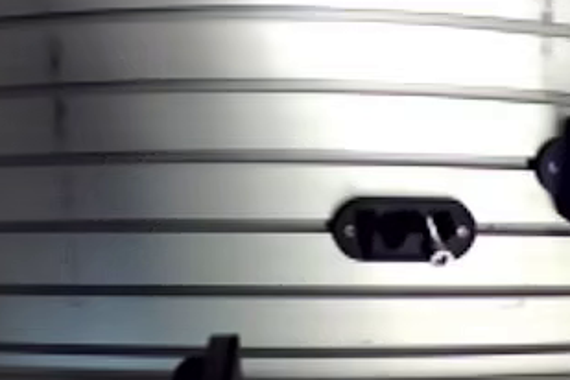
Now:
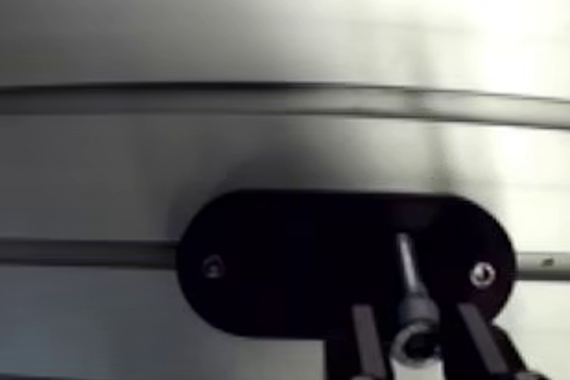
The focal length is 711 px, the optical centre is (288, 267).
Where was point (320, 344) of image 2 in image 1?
[398, 263]
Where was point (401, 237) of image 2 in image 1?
[428, 216]
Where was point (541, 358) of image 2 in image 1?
[488, 270]
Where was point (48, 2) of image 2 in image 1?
[272, 113]
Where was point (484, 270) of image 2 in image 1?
[462, 229]
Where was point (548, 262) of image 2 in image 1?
[491, 226]
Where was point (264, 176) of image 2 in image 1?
[368, 191]
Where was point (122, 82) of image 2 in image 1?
[307, 150]
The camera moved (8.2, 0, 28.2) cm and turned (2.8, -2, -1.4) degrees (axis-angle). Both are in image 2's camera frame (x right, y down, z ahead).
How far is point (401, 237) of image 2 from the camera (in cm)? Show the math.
In image 1: (428, 216)
Lens distortion: small
Without the rotation = (428, 216) rotated by (-2.8, 2, 1.4) degrees = (454, 254)
Disparity in x = 454 - 401 = 53 px
Pixels from centre = 454 - 288 = 166 px
Depth = (focal length * move right - pixels from centre * move ahead) / disparity = (711 * 8.2 - 166 * 28.2) / 53 = (5830.2 - 4681.2) / 53 = 1149 / 53 = 21.7 cm
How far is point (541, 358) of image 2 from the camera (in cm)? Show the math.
In image 1: (488, 270)
Lens distortion: too large to triangulate
Estimated depth ~ 23.0 cm
